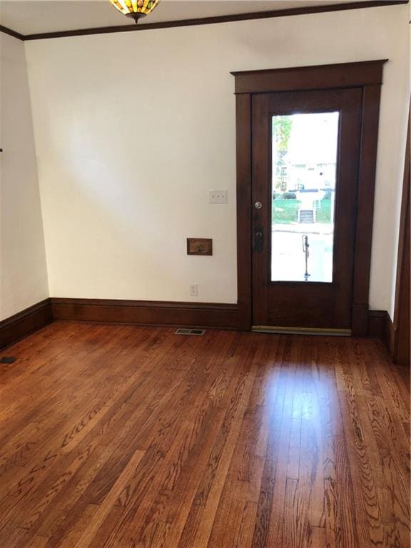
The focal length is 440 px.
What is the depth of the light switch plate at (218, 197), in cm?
383.0
